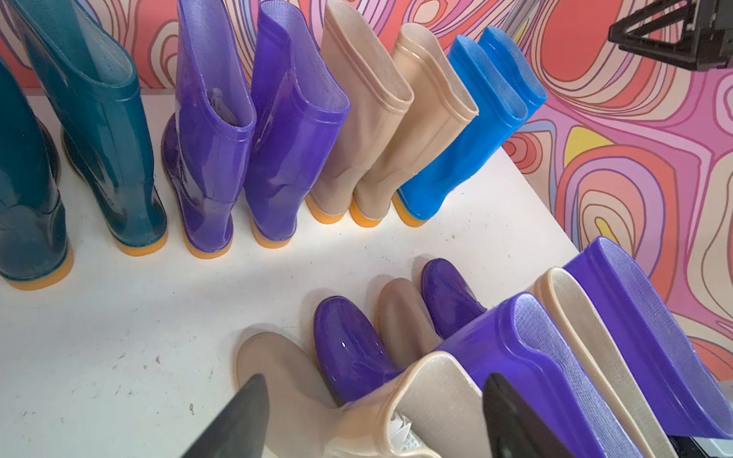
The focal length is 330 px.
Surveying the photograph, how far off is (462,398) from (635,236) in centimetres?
70.0

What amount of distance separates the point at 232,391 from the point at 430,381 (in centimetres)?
28.0

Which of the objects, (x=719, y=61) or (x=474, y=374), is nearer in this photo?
(x=474, y=374)

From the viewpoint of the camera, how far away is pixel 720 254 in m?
0.578

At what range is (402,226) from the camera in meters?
0.610

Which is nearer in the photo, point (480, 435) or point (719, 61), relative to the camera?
point (480, 435)

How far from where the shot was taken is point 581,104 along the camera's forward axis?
28.58 inches

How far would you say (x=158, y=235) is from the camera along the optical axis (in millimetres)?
420

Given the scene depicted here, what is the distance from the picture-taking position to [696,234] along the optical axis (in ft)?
1.968

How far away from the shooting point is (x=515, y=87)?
0.471 metres

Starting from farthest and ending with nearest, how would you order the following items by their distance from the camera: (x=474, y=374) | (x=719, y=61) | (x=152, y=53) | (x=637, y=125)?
(x=637, y=125)
(x=152, y=53)
(x=719, y=61)
(x=474, y=374)

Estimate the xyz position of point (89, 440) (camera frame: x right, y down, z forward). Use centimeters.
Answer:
(-26.3, 18.7, 34.1)

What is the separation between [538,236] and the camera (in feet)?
2.393

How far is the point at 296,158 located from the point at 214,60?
0.107 m

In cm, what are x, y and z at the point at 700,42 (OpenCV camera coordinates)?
(30.7, -16.0, 28.6)

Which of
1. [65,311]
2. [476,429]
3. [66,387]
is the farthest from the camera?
[65,311]

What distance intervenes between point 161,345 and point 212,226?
13.8 cm

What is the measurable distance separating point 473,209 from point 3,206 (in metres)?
0.670

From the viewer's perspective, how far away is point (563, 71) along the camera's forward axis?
0.745m

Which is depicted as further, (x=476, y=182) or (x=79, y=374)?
(x=476, y=182)

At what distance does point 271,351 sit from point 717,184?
76.5 centimetres

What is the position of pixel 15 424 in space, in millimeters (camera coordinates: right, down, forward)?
(-322, 167, 329)

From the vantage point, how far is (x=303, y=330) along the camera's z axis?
459mm
